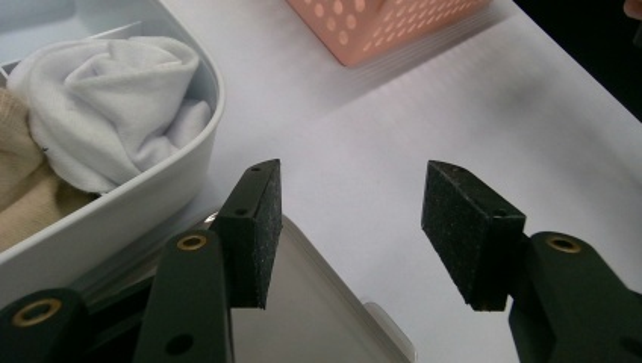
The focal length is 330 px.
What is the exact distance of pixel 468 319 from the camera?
0.217m

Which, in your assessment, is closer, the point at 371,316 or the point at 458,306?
the point at 371,316

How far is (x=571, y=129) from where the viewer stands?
354 millimetres

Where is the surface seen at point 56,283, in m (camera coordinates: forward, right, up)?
(0.127, -0.103, -0.040)

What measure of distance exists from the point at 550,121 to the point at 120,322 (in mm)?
409

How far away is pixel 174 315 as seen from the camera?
0.173 ft

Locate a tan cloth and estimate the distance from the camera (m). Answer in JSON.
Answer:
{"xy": [15, 167], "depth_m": 0.117}

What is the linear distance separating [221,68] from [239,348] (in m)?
0.178

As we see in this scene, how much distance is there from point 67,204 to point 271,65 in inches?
6.44

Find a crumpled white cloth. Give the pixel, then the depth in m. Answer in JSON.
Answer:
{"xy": [114, 106], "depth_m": 0.114}

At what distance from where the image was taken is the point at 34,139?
115mm

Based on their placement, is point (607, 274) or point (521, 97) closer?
point (607, 274)

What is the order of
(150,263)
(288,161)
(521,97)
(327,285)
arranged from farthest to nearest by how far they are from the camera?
(521,97)
(288,161)
(327,285)
(150,263)

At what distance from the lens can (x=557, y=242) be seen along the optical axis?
2.80 inches

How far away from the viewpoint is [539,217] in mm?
281

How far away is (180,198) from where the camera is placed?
159 mm

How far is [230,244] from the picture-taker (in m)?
0.075

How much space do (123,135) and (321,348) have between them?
0.140 m

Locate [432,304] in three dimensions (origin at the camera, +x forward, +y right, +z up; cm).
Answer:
(21.2, 7.2, -8.0)
